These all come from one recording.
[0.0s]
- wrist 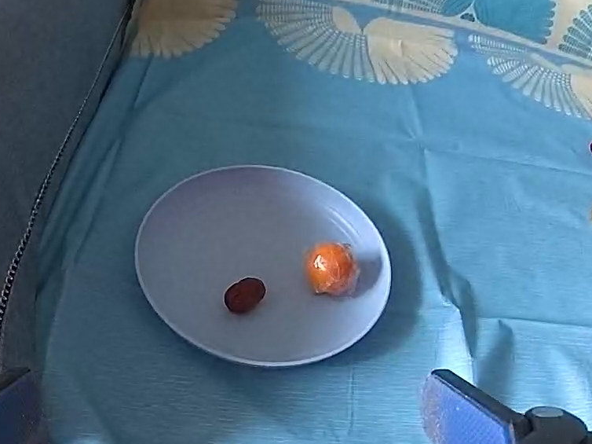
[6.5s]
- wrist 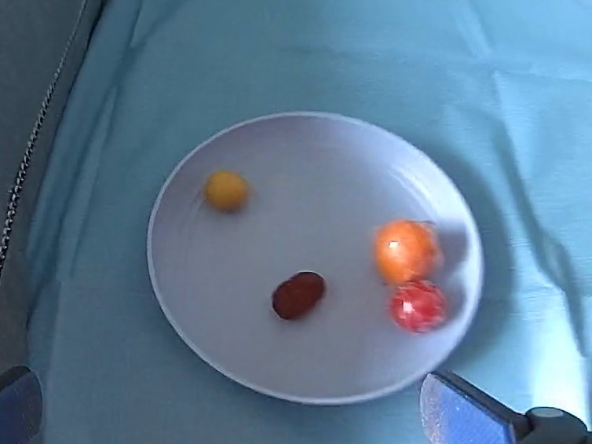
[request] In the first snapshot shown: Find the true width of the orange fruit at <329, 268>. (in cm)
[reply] Close to 4.0 centimeters.
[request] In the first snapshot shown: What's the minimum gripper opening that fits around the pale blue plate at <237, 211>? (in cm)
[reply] I'd say 19.6 centimeters.
